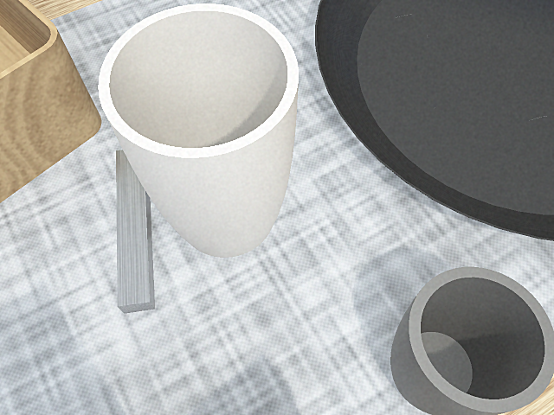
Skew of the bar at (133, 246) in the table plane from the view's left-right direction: 81°
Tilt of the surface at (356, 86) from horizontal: 34°
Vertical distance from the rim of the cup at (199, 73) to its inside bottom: 11.2 cm
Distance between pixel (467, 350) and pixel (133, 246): 17.9 cm
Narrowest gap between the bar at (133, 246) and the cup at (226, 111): 1.3 cm
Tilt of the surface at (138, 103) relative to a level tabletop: 89°
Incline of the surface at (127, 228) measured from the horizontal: 0°
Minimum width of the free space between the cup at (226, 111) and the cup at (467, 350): 7.4 cm
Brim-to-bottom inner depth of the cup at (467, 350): 6.6 cm
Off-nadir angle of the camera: 27°
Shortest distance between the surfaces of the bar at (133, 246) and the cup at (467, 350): 12.1 cm
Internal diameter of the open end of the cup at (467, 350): 4.6 cm
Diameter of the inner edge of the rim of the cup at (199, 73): 6.8 cm
